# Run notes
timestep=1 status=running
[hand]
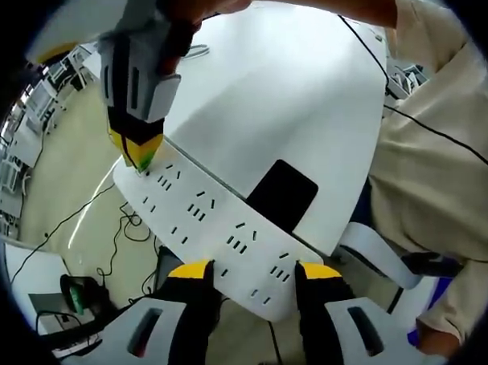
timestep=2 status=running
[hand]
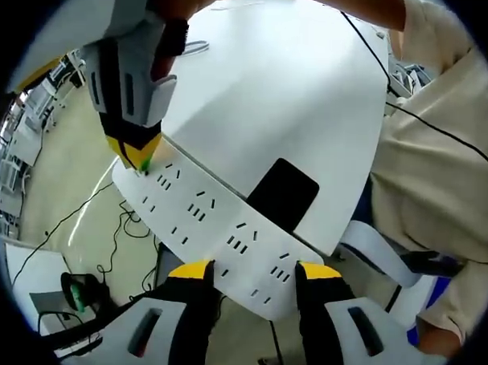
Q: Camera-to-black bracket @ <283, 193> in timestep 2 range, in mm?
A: 150 millimetres.
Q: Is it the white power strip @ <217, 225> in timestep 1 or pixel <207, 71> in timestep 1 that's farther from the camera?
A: Pixel <207, 71> in timestep 1.
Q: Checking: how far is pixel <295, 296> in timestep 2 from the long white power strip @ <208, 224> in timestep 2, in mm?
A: 94 millimetres.
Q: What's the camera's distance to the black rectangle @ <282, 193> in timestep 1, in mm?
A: 152 millimetres.
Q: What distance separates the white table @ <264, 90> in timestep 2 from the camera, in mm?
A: 191 millimetres.
